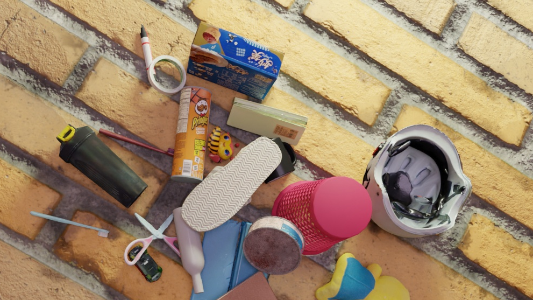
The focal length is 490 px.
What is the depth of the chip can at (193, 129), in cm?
116.1
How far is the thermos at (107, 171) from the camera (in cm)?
111.4
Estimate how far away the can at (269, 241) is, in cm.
108.0
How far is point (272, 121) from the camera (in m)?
1.159
